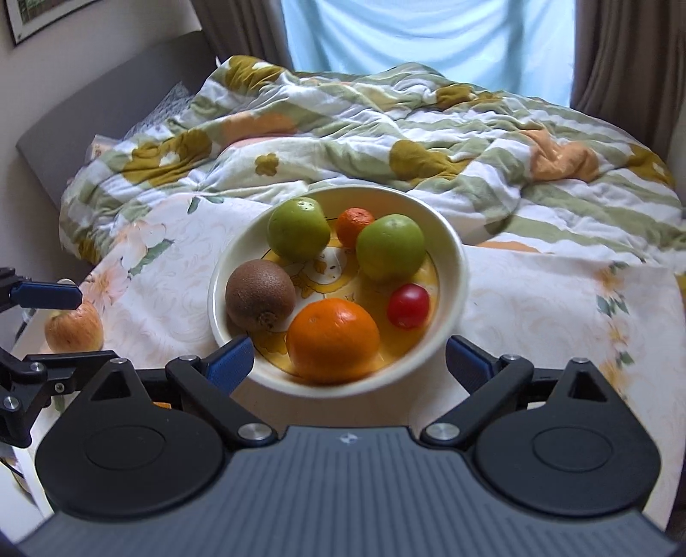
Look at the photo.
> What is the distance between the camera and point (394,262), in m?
Looks like 0.218 metres.
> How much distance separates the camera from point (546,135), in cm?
I'd estimate 62.4 centimetres.
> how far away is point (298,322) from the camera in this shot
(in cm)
Roughly 18.8 centimetres from the viewpoint.
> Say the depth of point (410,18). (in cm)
Roughly 102.0 centimetres.
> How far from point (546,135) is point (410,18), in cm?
They're about 83.8 centimetres apart.
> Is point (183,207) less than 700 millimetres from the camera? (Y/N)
Y
